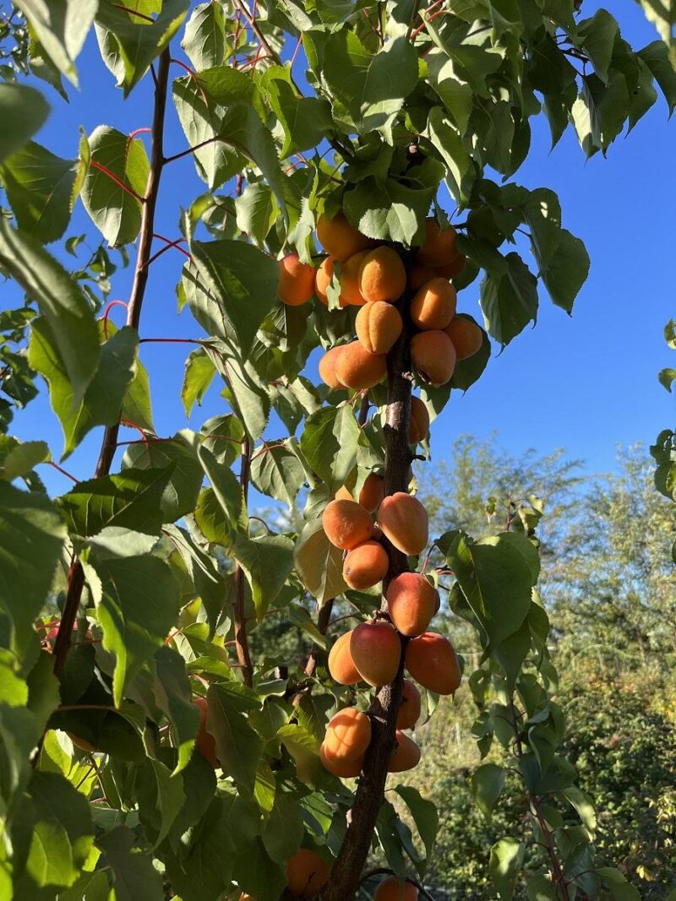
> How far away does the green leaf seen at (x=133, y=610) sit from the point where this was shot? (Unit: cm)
64.7 centimetres
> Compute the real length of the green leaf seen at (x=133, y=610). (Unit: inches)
3.2 inches
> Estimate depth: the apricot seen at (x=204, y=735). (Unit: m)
0.875 metres
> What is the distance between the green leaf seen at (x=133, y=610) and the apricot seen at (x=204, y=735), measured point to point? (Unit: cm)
25.9 centimetres
